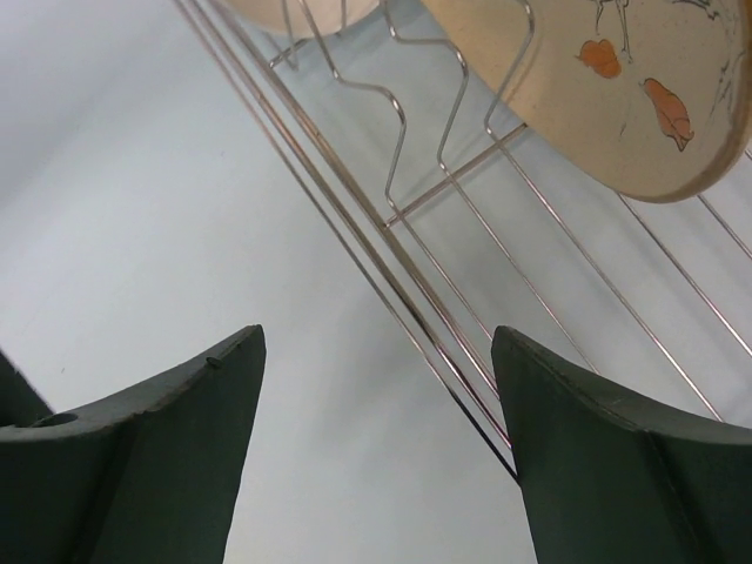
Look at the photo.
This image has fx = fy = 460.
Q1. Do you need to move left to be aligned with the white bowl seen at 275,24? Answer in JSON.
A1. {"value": true}

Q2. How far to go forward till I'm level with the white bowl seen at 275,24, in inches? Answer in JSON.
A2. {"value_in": 7.5}

